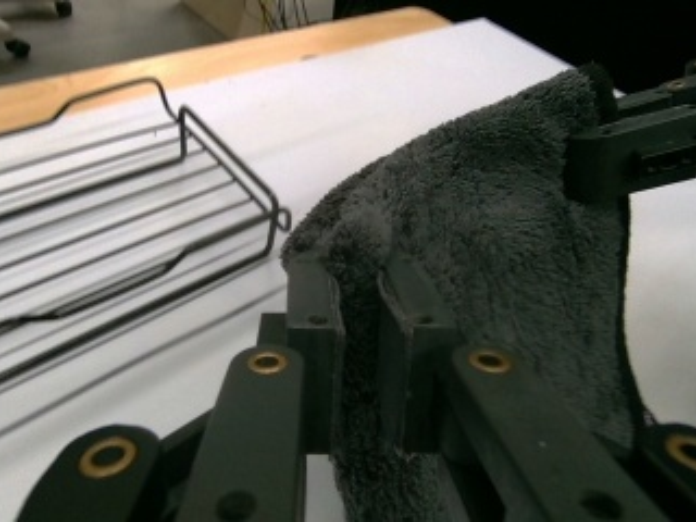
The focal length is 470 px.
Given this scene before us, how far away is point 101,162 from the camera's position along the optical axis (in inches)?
12.46

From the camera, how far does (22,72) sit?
136.6 centimetres

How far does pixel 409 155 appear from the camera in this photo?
0.14 m

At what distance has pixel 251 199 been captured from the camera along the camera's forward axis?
320 mm

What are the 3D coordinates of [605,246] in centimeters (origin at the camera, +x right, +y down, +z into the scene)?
(8.7, -0.5, 16.8)

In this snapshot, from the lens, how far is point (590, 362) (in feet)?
0.56

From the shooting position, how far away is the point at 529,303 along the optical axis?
0.542ft

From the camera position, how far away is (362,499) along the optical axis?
0.11 metres

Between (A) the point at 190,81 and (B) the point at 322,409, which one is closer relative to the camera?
(B) the point at 322,409

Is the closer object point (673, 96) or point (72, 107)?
point (673, 96)

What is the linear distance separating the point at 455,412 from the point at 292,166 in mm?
304

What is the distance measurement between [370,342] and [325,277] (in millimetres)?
19

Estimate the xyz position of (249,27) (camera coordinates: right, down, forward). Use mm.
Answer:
(-365, -859, 1701)

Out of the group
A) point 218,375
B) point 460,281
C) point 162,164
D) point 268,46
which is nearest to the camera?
point 460,281

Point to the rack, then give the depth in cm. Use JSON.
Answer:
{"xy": [38, 251], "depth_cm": 25.7}

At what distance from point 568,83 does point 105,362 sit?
22.8 centimetres

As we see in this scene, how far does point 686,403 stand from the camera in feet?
0.92

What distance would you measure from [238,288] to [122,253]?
0.07 meters
